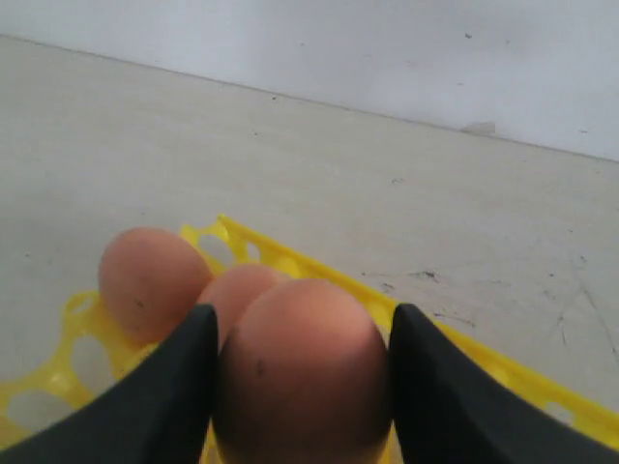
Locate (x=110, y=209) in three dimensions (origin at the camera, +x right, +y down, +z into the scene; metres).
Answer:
(-0.130, -0.002, 0.316)

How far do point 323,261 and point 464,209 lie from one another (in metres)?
0.085

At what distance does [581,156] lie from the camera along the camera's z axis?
28.4 centimetres

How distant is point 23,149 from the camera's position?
388 millimetres

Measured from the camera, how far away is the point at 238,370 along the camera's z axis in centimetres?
9.8

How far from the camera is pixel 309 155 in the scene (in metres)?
0.325

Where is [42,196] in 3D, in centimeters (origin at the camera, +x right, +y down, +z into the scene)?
(-18.6, -1.0, 33.7)

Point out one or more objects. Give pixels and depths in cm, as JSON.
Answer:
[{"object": "held egg", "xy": [302, 372], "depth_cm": 9.3}]

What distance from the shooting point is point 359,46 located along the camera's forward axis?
12.54 inches

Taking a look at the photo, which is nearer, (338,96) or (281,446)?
(281,446)

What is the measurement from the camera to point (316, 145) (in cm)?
33.2

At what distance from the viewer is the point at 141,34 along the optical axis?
0.434 metres

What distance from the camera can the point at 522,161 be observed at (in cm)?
28.8

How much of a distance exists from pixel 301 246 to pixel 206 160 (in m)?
0.115

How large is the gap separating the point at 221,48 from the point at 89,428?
36.4 cm

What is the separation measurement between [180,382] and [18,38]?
620mm

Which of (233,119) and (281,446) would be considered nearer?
(281,446)
